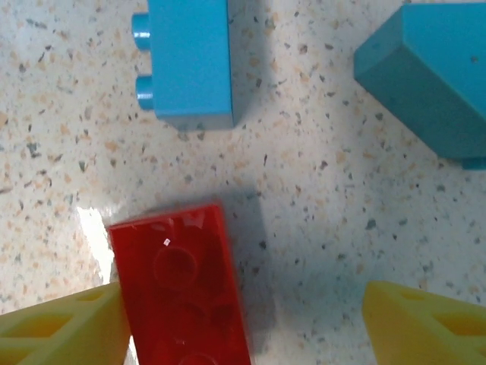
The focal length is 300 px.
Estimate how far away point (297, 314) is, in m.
0.108
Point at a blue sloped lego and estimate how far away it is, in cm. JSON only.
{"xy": [425, 84], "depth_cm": 8.0}
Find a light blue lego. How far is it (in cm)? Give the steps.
Location: (190, 61)
Endpoints: (152, 66), (230, 62)
Apparent size = √((230 − 152)² + (66 − 62)²) = 78 px
True size ≈ 1.9 cm
Depth = focal length × true size ÷ apparent size = 300 × 1.9 ÷ 78 = 7.3 cm
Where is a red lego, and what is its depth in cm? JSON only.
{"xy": [183, 292], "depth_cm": 8.3}
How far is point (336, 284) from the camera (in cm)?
10.8
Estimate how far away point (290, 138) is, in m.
0.105
